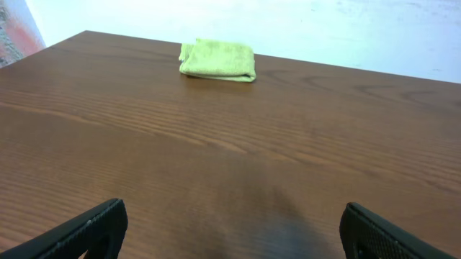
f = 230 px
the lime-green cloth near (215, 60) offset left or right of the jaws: Left: 3.5 centimeters
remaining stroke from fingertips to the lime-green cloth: 41.3 centimeters
